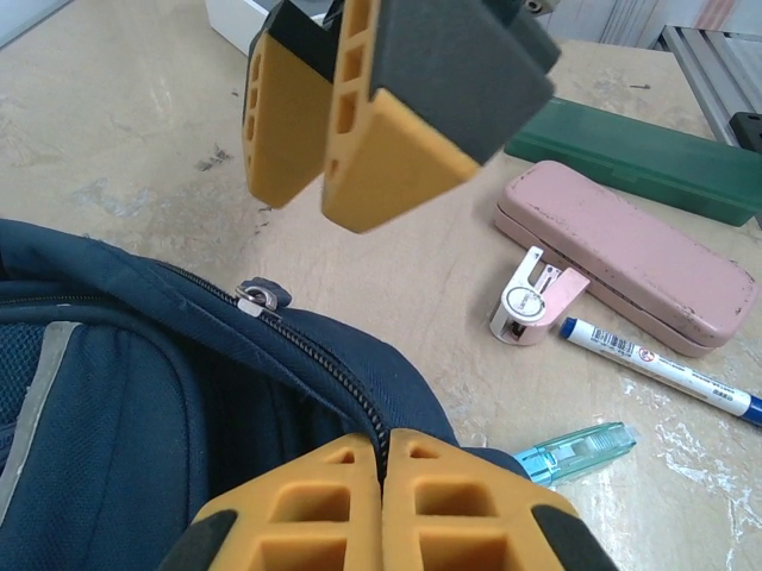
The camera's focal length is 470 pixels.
real length of the pink case @ (x=619, y=256)? (in cm)
16.1cm.

So how far away from us is the green case @ (x=644, y=154) in this picture? (in cm)
37.1cm.

How far off is the small white-and-pink clip from whoever took this picture? (in cm)
26.6cm.

how far apart the small white-and-pink clip @ (x=529, y=302) and the blue-capped marker @ (x=660, y=369)
(in cm)
8.2cm.

